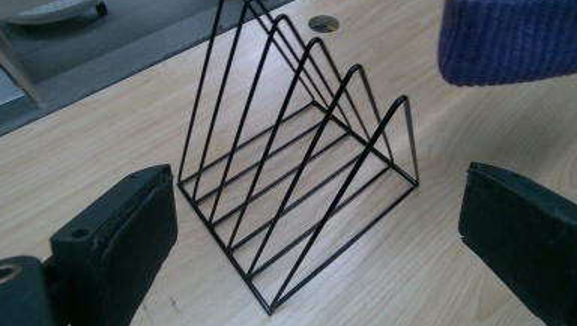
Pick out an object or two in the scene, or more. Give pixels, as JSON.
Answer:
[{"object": "rack", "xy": [295, 159]}]

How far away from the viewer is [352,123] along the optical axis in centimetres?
38.3

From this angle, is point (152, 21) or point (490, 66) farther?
point (152, 21)

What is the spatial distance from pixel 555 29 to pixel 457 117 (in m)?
0.199

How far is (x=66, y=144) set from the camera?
0.367 m

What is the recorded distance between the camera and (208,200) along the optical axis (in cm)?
32.5

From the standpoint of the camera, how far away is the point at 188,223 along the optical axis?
1.018 ft

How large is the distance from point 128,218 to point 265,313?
0.228 m

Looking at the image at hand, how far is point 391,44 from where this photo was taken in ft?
1.549

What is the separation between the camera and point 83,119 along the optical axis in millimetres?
391

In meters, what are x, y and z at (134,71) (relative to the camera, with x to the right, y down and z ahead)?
(-0.647, -0.385, 1.341)

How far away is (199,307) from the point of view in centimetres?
26.7

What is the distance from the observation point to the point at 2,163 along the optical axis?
35.3cm

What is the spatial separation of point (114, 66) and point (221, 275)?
136.9 cm

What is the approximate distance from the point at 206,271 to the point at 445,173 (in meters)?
0.256

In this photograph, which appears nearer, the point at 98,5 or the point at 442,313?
the point at 442,313

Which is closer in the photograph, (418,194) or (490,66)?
(490,66)

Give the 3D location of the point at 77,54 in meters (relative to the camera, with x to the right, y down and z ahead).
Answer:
(-0.937, -0.480, 1.405)
